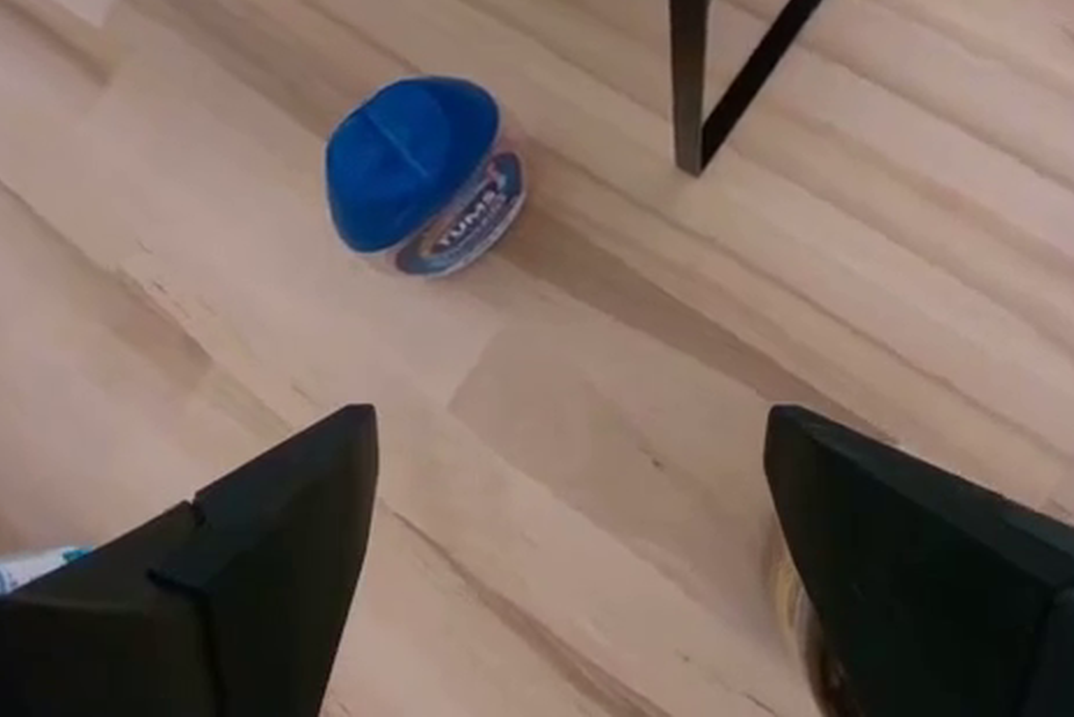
**Question:** Work out how far the blue bottle is from the camera's viewpoint. Answer in cm. Round it. Digits only.
**Answer:** 24

**Question:** Do you know how wide the blue bottle is? Answer in cm. Round it. Digits only.
**Answer:** 7

